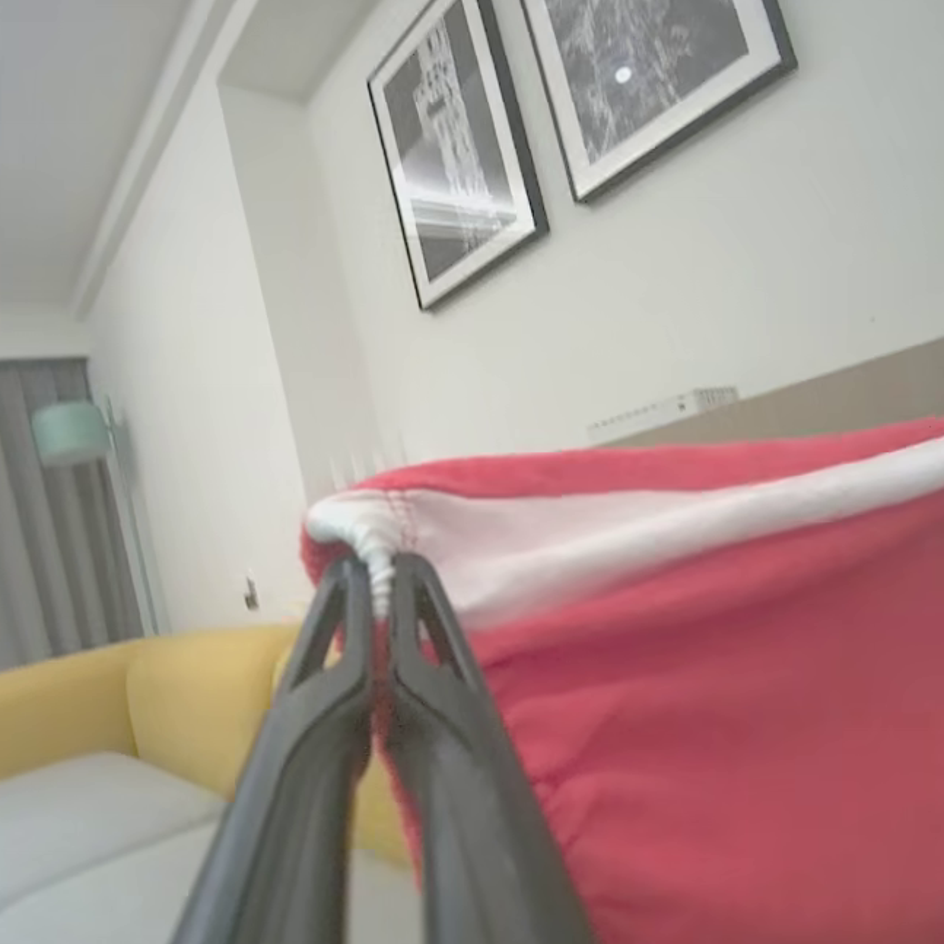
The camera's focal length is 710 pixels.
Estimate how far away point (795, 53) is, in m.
1.02
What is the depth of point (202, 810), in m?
1.48
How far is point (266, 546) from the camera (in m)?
2.13
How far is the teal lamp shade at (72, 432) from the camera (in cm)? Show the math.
True size ≈ 27.8 cm
Edges: (36, 440), (106, 425)
Size in pixels = √((106 - 36)² + (440 - 425)²) = 72 px
Depth = focal length × true size / size in pixels = 710 × 27.8 / 72 = 274.1 cm
